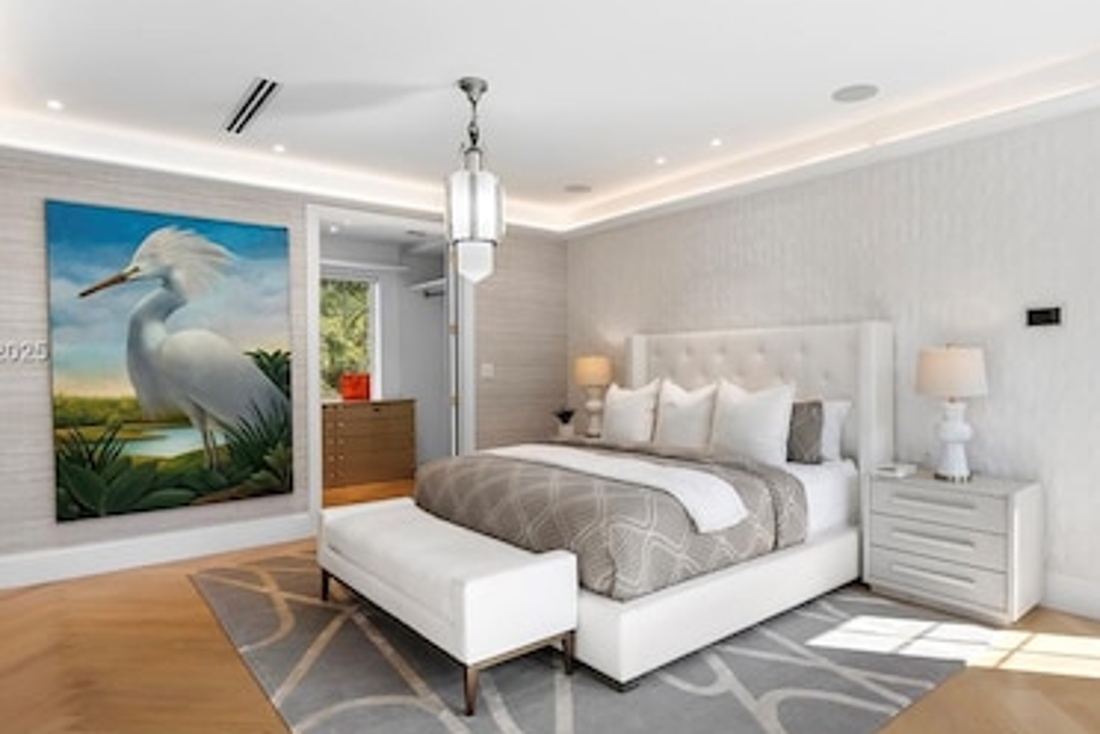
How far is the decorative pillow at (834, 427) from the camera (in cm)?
433.2
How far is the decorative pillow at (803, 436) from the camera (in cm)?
423.0
